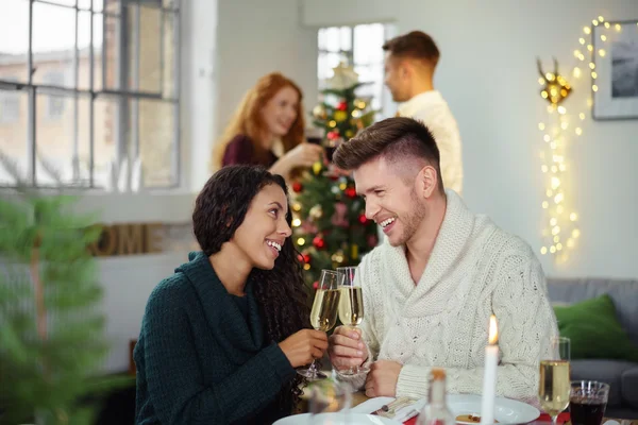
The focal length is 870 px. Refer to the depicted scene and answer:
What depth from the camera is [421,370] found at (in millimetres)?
2008

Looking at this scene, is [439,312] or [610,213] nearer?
[439,312]

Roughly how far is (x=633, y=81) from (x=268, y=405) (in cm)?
415

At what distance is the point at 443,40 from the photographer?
5980 millimetres

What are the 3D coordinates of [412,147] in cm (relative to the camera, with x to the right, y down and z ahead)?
(25, -17, 231)

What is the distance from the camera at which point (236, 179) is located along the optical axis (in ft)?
6.86

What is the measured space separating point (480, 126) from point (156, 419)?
14.4ft

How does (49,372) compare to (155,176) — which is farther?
(155,176)

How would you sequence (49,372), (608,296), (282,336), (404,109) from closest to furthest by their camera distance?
1. (49,372)
2. (282,336)
3. (404,109)
4. (608,296)

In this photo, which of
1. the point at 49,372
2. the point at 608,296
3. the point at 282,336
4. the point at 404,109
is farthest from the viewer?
the point at 608,296

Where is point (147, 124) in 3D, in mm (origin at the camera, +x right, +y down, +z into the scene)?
(-1074, -549, 5434)

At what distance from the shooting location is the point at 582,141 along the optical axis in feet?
18.1

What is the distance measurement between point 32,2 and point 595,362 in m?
3.54

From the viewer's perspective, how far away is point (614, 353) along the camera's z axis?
4.50m

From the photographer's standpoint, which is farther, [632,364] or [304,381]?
[632,364]

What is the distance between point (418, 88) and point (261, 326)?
7.69 ft

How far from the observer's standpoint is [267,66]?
6027 mm

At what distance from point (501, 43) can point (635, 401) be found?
261 centimetres

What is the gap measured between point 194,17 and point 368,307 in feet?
12.2

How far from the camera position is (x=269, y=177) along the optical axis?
2.15 metres

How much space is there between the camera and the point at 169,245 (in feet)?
17.7

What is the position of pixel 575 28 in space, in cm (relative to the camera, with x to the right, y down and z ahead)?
(164, -118, 555)

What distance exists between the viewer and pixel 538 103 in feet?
18.7
